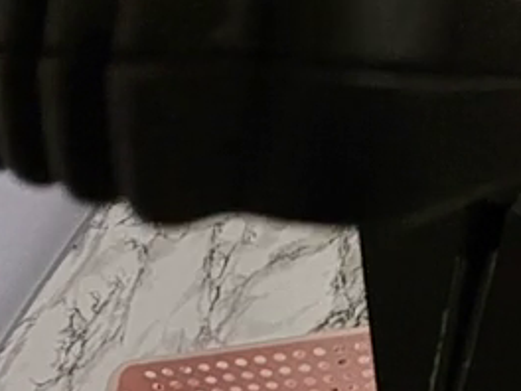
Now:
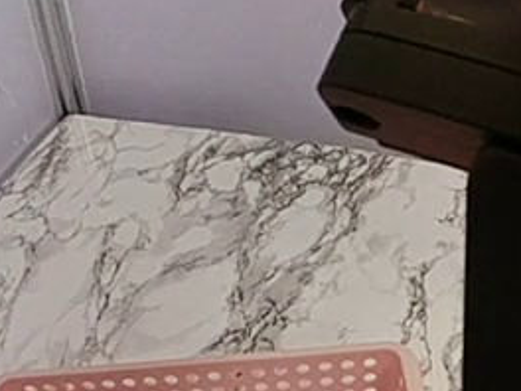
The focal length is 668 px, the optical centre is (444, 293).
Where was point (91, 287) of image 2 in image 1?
[202, 281]
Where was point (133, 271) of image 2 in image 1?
[241, 264]
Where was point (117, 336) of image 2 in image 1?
[229, 324]
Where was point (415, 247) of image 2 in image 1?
hidden
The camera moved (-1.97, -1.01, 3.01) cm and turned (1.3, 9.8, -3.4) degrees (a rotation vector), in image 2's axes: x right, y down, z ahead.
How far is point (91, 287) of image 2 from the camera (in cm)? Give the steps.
In image 1: (202, 281)
Lens distortion: too large to triangulate
Depth by eye ≈ 54.8 cm
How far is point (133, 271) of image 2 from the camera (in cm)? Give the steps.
In image 1: (241, 264)
Lens distortion: too large to triangulate
Depth by eye ≈ 56.6 cm
